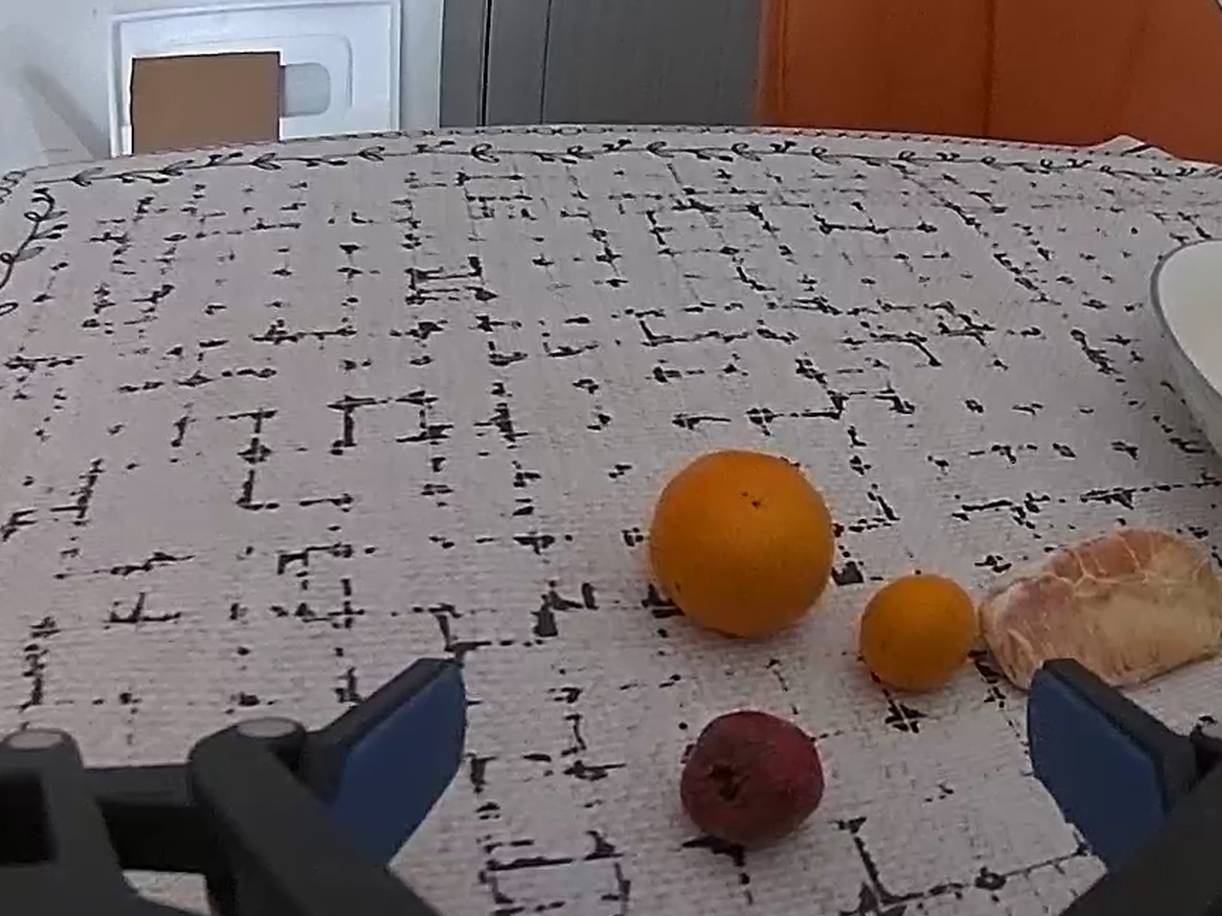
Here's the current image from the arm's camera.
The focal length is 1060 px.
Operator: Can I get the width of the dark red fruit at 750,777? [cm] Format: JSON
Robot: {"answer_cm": 2.5}
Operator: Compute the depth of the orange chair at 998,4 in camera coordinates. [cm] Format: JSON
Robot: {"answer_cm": 80.2}
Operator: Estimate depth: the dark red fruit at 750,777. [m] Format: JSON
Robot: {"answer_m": 0.173}
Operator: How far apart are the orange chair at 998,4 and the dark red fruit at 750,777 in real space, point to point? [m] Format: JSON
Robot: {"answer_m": 0.774}
